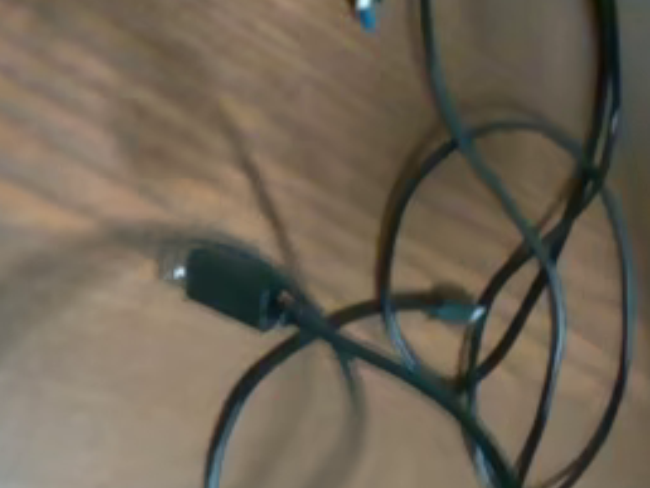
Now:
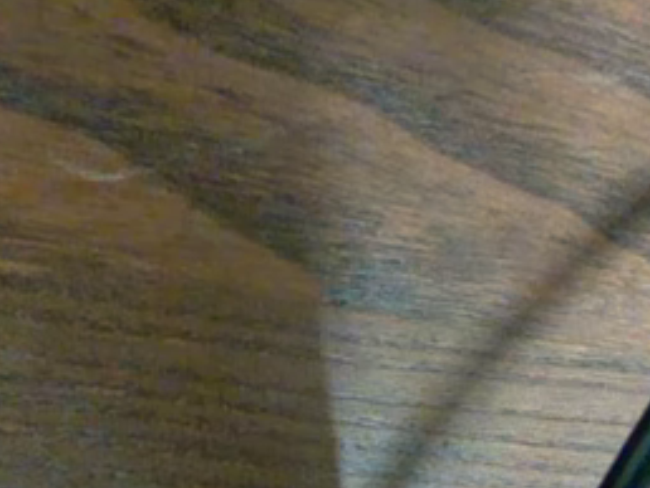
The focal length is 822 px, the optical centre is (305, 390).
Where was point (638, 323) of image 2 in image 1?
out of view
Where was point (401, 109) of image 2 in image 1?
out of view
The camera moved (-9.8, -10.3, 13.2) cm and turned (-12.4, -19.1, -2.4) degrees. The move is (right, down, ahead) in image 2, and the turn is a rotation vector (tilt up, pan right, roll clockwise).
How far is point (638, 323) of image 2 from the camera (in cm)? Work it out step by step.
Match in image 1: out of view, so can't triangulate
Depth ≈ 10.2 cm
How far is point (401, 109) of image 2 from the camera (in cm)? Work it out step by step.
Match in image 1: out of view, so can't triangulate
Depth ≈ 8.4 cm
